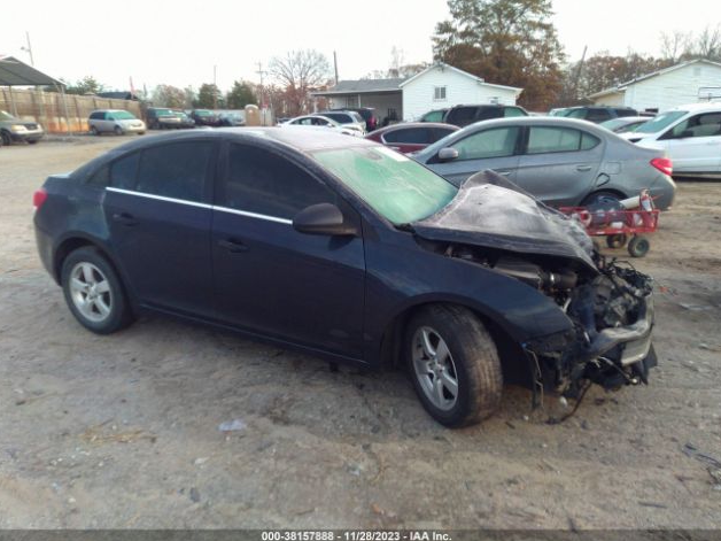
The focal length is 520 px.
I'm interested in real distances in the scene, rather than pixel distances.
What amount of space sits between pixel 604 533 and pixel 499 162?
17.8ft

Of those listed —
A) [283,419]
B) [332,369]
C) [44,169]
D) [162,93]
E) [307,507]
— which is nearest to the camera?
[307,507]

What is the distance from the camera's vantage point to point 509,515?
2.36m

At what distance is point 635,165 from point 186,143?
557cm

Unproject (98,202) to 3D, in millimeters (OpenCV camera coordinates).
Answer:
(-2025, -523, 4018)

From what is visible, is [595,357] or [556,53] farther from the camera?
[556,53]

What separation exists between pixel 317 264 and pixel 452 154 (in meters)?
4.25

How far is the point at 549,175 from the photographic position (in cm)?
675

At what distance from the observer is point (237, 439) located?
115 inches

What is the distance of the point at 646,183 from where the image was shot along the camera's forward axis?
6.64 meters

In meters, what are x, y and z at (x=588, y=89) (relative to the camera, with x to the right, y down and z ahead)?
(25.25, -20.11, 57.65)

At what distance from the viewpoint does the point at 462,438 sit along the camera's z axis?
2.89 meters

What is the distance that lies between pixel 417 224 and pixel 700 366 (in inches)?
91.3

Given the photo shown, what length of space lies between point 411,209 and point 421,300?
78 centimetres

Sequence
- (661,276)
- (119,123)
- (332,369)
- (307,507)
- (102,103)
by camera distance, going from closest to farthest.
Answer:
(307,507), (332,369), (661,276), (119,123), (102,103)

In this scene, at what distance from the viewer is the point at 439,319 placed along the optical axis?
9.27 ft

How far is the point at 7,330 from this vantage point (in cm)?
441

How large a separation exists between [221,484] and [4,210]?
9.64 meters

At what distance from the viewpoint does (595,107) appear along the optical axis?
21197mm

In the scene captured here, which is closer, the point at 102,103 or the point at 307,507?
the point at 307,507

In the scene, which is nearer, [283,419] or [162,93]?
[283,419]

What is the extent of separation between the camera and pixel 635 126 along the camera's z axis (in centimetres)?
1537

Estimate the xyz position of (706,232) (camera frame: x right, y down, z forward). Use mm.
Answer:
(4915, -538, 7393)
